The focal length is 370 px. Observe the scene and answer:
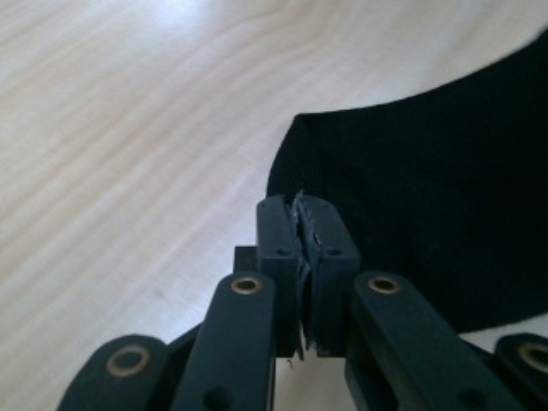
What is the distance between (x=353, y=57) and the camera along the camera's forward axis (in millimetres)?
161

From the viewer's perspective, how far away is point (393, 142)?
0.441 feet

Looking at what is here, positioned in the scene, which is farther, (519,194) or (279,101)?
(279,101)

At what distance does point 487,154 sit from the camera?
12.8 centimetres

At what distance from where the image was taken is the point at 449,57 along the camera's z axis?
15.9 centimetres

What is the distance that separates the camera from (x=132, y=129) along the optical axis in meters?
0.148

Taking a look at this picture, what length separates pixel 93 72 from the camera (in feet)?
0.528

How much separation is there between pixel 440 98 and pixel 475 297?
3.06 inches

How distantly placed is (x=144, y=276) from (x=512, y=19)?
18.7 cm

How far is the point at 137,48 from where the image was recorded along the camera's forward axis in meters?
0.166

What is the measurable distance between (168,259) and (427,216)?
0.085 m

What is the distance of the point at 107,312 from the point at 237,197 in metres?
0.058

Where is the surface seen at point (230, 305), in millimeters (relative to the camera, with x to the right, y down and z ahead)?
(-8, 17, 63)

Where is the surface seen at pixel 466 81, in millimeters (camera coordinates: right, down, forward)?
(77, -50, 152)

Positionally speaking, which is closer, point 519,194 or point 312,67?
point 519,194

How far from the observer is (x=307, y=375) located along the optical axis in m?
0.108

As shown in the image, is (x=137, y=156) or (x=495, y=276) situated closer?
(x=495, y=276)

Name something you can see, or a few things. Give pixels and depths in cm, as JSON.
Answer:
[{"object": "pale wood worktop", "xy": [64, 163], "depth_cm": 14.2}, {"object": "black cloth", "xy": [475, 180], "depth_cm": 12.3}]
